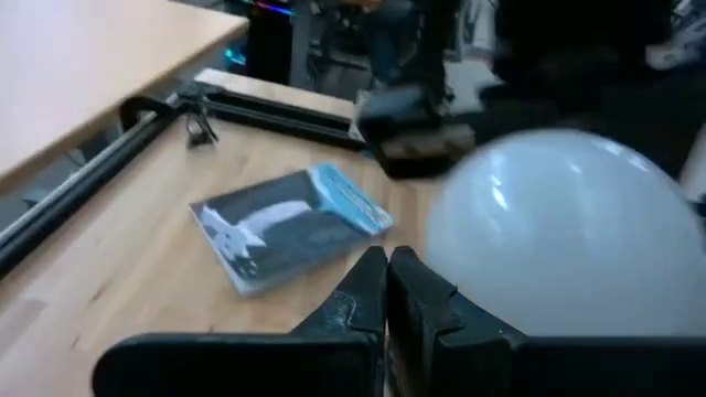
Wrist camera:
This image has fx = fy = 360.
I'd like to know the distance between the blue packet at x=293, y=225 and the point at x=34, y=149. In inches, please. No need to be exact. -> Approximately 15 in.
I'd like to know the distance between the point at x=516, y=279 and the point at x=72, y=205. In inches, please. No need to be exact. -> Approximately 19 in.
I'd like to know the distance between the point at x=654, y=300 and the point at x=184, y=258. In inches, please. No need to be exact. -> Approximately 16 in.
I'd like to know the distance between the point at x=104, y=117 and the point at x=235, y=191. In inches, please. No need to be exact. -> Approximately 12 in.
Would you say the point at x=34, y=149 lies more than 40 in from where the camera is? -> no
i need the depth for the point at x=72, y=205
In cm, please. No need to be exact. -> Approximately 40 cm.
